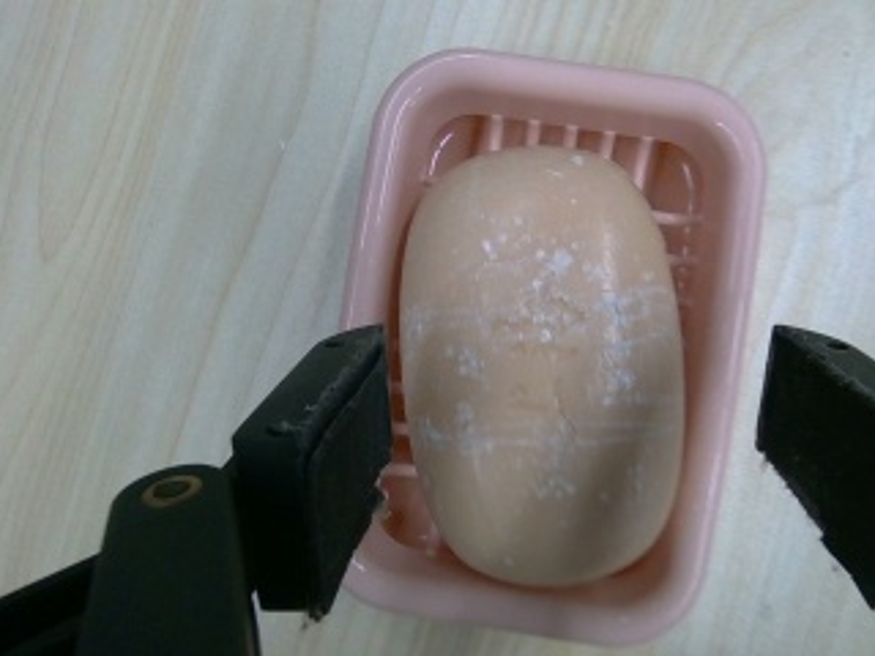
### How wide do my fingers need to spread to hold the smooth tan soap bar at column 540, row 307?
approx. 5.6 cm

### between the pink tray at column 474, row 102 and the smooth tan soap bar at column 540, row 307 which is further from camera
the pink tray

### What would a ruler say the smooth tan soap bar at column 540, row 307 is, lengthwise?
approx. 8.8 cm

